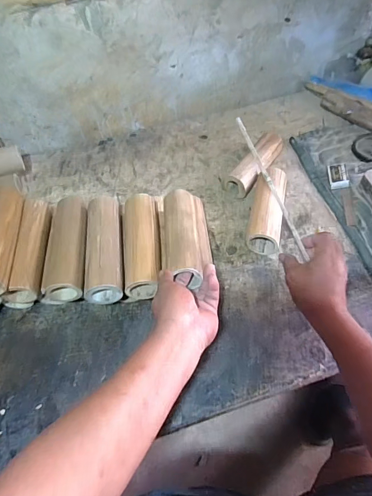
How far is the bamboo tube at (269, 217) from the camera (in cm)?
67.9
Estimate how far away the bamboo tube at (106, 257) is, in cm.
58.6
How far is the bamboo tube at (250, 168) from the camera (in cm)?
75.9
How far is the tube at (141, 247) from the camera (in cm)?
59.0
